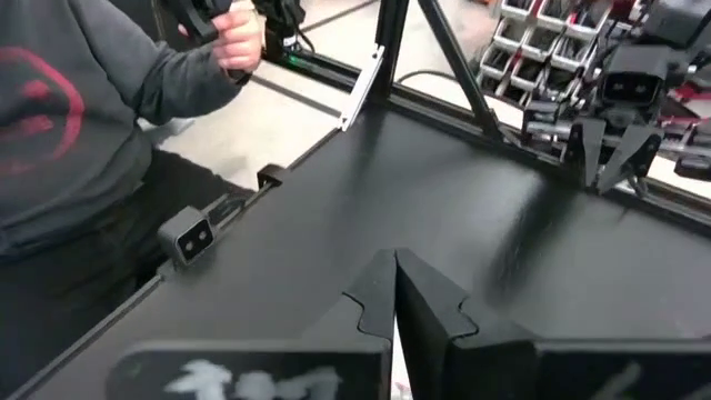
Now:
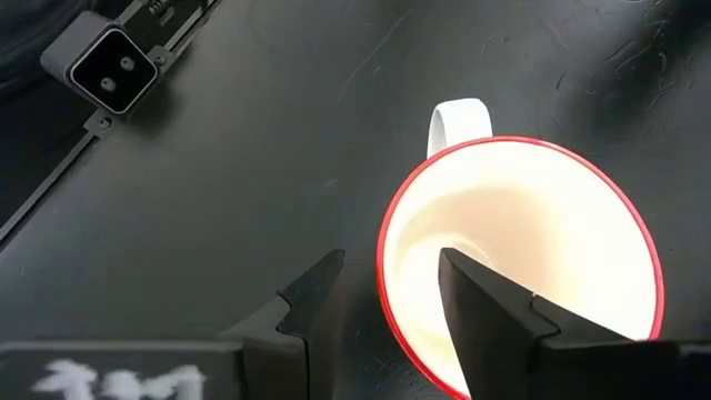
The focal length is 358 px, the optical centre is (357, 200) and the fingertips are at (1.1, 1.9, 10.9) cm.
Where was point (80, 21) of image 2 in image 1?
[185, 211]
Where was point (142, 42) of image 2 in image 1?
[212, 225]
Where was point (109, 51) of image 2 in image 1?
[197, 229]
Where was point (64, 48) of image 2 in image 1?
[175, 225]
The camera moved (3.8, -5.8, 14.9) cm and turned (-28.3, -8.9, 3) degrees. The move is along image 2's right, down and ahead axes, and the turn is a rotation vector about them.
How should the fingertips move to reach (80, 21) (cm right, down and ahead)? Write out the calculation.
In image 1: (185, 211)
Lens distortion: small
With the camera's turn undone = (185, 211) rotated by (28.3, 8.9, -3) degrees = (232, 35)
Disparity in x = 232 - 80 = 152 px
Pixels from centre = 232 - 357 = -125 px
Depth = (focal length × move right - pixels from centre × move ahead) / disparity = (358 × 3.8 - (-125) × 14.9) / 152 = (1360.4 - (-1862.5)) / 152 = 3222.9 / 152 = 21.2 cm
Right of the camera ≈ -16.7 cm
Down from the camera ≈ -10.7 cm
Offset = (right, down, depth) - fingertips = (-16.7, -10.7, 21.2) - (1.1, 1.9, 10.9) = (-17.8, -12.6, 10.3) cm
Between the fingers? no
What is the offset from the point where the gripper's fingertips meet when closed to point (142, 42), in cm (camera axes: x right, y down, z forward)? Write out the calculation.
In image 1: (212, 225)
Lens distortion: small
With the camera's turn undone = (212, 225) rotated by (28.3, 8.9, -3) degrees = (262, 48)
Disparity in x = 262 - 142 = 120 px
Pixels from centre = 262 - 357 = -95 px
Depth = (focal length × move right - pixels from centre × move ahead) / disparity = (358 × 3.8 - (-95) × 14.9) / 120 = (1360.4 - (-1415.5)) / 120 = 2775.9 / 120 = 23.1 cm
Right of the camera ≈ -14.0 cm
Down from the camera ≈ -10.3 cm
Offset = (right, down, depth) - fingertips = (-14.0, -10.3, 23.1) - (1.1, 1.9, 10.9) = (-15.1, -12.2, 12.2) cm
Between the fingers? no
